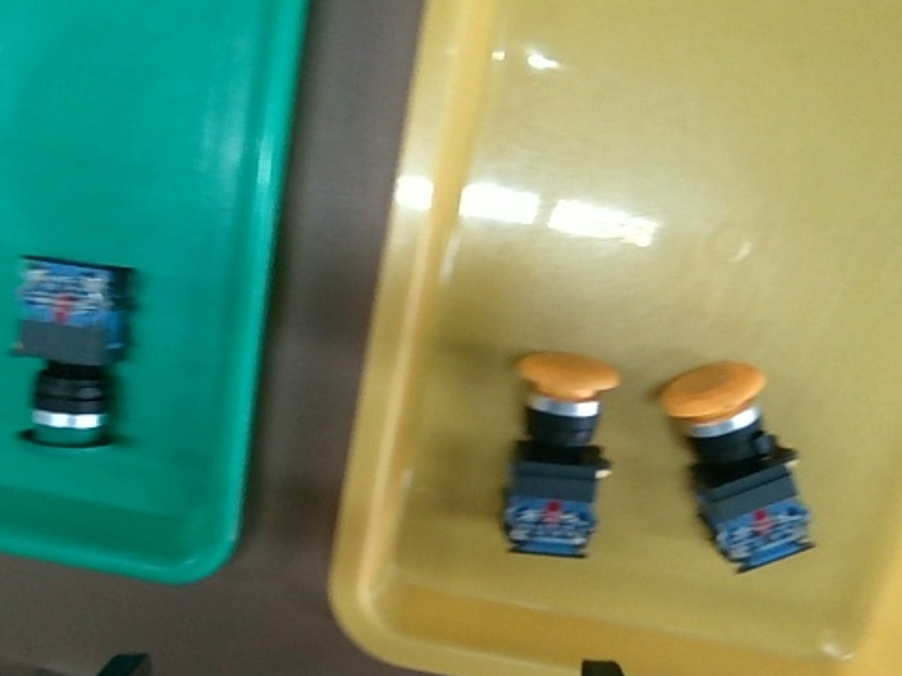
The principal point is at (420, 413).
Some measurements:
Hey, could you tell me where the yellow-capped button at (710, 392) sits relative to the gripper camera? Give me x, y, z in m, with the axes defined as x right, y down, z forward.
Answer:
(0.113, -0.008, 0.283)
